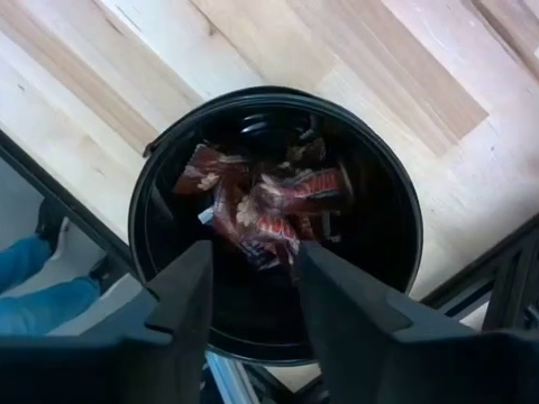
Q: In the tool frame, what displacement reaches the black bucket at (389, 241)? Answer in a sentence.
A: Shift 3.2 inches right, 1.6 inches down and 3.7 inches forward.
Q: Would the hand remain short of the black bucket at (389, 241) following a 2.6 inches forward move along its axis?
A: yes
